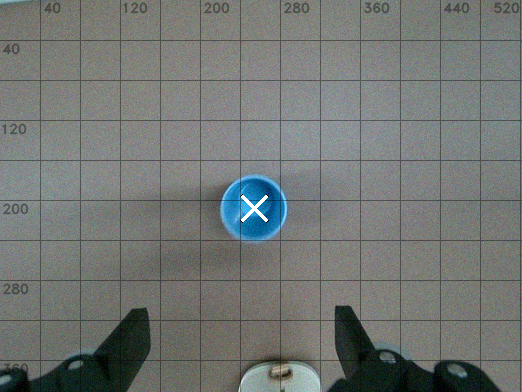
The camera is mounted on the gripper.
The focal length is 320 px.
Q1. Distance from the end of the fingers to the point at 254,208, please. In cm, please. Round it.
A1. 32

